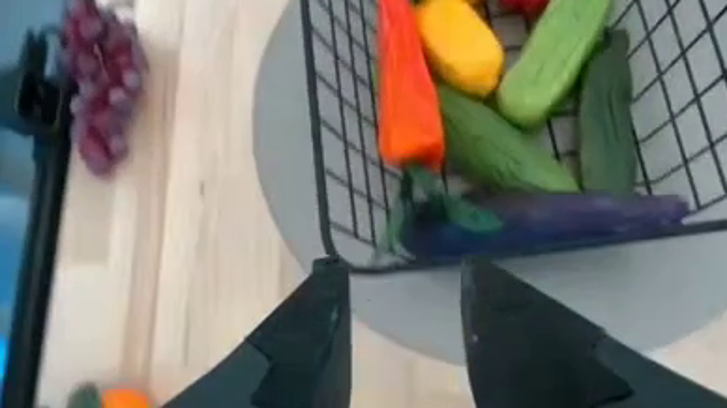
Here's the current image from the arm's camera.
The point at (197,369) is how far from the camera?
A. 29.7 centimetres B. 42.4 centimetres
B
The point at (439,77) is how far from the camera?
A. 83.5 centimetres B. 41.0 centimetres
B
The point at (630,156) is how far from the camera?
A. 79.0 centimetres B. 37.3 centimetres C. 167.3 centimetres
B
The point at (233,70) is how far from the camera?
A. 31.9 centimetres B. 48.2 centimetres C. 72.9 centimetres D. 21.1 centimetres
B
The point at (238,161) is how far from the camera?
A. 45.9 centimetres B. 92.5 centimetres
A
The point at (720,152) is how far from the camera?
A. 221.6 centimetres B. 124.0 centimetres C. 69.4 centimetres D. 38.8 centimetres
D
